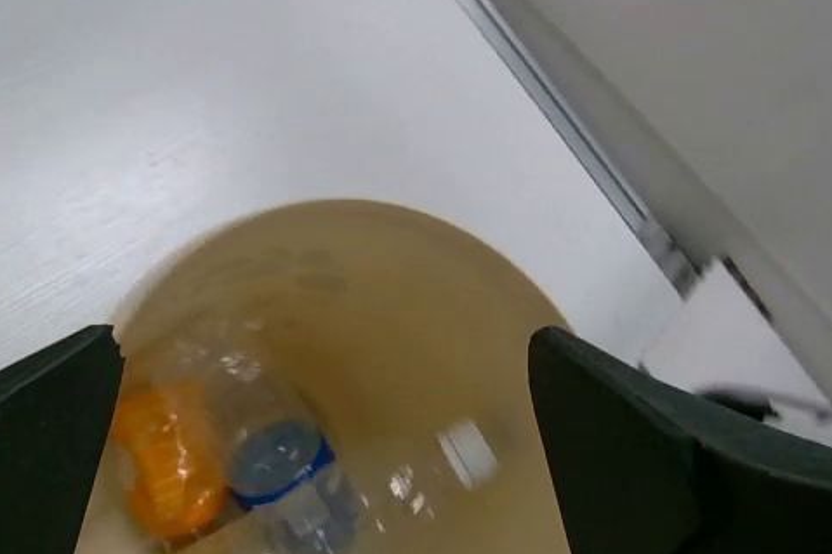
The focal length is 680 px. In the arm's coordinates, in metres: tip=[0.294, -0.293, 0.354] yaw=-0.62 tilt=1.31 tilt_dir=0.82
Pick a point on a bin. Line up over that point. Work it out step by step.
Bin: at (396, 316)
Spot straight below the gripper: (132, 465)
Gap right in the picture ≈ 0.116 m
Gap up in the picture ≈ 0.073 m
Picture right, in the arm's axes = (cos(yaw), sin(yaw)) = (cos(-0.62), sin(-0.62)) = (0.814, -0.581)
Picture up, in the arm's axes = (-sin(yaw), cos(yaw)) = (0.581, 0.814)
Move = gap right * picture right + gap up * picture up = 0.116 * (0.814, -0.581) + 0.073 * (0.581, 0.814) = (0.137, -0.008) m
Target = tip + move = (0.294, -0.293) + (0.137, -0.008) = (0.431, -0.301) m
Length of the move = sqrt(0.137^2 + (-0.008)^2) = 0.137 m
Lined up already (within 0.02 m)? 0.137 >= 0.02, so no
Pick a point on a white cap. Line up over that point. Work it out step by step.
White cap: at (469, 454)
Spot straight below the gripper: (132, 465)
Gap right in the picture ≈ 0.168 m
Gap up in the picture ≈ 0.004 m
Picture right, in the arm's axes = (cos(yaw), sin(yaw)) = (cos(-0.62), sin(-0.62)) = (0.814, -0.581)
Picture up, in the arm's axes = (-sin(yaw), cos(yaw)) = (0.581, 0.814)
Move = gap right * picture right + gap up * picture up = 0.168 * (0.814, -0.581) + 0.004 * (0.581, 0.814) = (0.139, -0.094) m
Target = tip + move = (0.294, -0.293) + (0.139, -0.094) = (0.433, -0.387) m
Length of the move = sqrt(0.139^2 + (-0.094)^2) = 0.168 m
Lined up already (within 0.02 m)? 0.168 >= 0.02, so no
